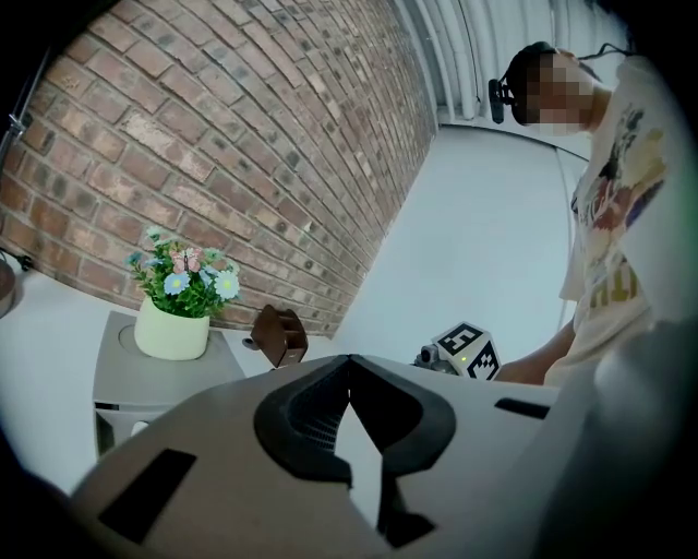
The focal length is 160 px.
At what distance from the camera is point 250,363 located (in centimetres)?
34.9

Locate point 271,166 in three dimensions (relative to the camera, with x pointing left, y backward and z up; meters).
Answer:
(0.195, -0.357, 0.281)

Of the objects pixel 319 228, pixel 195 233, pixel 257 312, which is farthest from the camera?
pixel 319 228

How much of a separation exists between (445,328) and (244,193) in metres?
0.953

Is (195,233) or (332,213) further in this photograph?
(332,213)

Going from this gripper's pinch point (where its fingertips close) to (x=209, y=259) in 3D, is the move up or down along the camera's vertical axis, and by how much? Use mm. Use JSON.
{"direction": "up", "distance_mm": 84}

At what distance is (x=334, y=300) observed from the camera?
80.5cm

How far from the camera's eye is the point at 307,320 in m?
0.700

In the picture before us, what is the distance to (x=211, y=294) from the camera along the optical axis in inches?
8.18

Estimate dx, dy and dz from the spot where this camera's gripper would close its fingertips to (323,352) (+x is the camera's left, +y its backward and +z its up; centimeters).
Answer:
(11.3, -58.5, -28.9)

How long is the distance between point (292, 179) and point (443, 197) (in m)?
0.944

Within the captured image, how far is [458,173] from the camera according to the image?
2.988 ft

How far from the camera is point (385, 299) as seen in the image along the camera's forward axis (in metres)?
0.886

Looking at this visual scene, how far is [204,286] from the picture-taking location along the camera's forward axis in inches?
7.88

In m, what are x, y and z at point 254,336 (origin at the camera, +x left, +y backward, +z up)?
(0.284, -0.454, -0.189)

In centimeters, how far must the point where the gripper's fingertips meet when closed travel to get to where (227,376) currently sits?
26.5

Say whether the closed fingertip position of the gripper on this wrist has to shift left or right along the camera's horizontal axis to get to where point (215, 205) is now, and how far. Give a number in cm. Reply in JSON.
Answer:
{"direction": "left", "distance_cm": 30.5}

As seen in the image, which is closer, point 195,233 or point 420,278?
point 195,233

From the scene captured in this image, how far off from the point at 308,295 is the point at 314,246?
20.0 cm

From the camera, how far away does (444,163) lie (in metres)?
0.975

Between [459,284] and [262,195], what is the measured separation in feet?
3.013

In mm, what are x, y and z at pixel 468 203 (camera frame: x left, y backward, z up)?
(-749, -835, 445)

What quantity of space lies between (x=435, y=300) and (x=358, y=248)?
0.480 m

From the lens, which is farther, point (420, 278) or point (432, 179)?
point (432, 179)

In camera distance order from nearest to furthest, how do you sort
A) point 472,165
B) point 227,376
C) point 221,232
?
point 227,376, point 221,232, point 472,165

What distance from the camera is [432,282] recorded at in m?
0.814

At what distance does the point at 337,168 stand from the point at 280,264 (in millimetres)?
385
